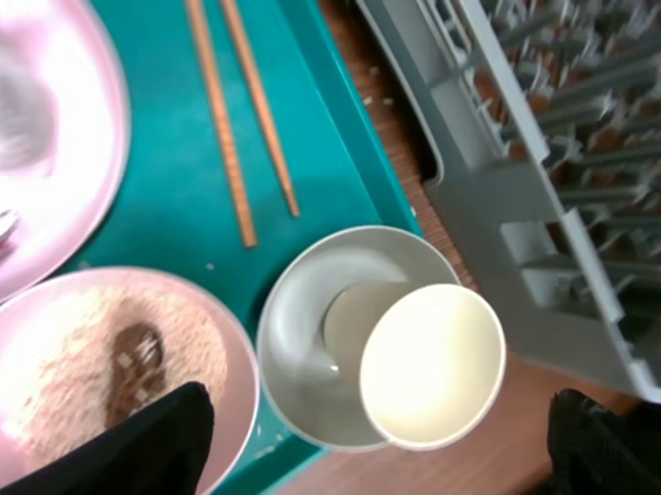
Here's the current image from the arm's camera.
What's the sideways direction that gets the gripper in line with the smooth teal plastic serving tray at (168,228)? left
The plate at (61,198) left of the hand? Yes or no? yes
